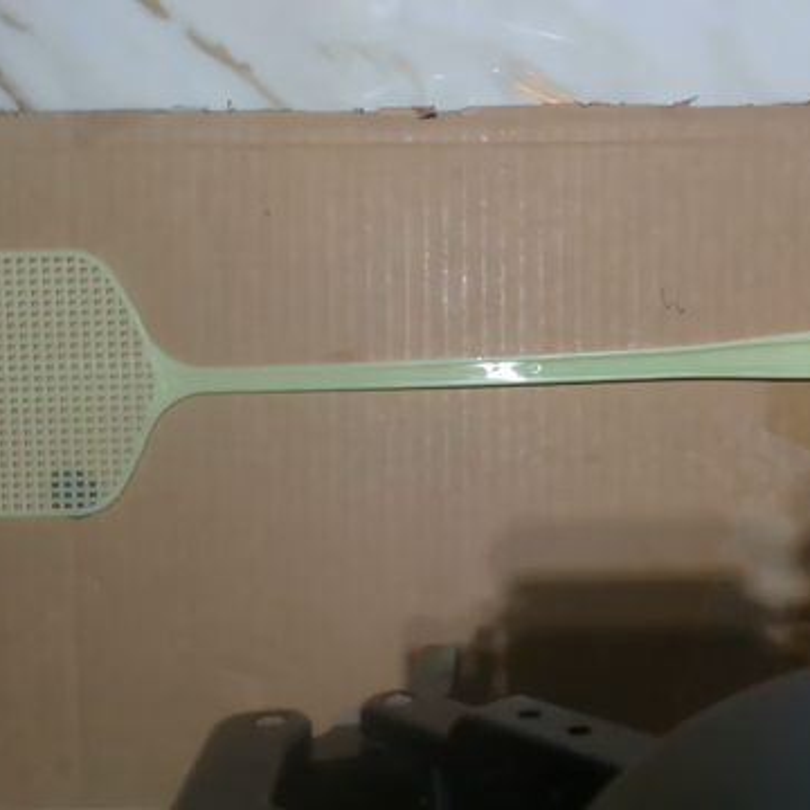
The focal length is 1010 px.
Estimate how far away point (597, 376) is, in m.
0.419
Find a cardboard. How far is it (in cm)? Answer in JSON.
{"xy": [597, 529], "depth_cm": 42.3}
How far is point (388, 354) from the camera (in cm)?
42.1
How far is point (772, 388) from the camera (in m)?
0.421
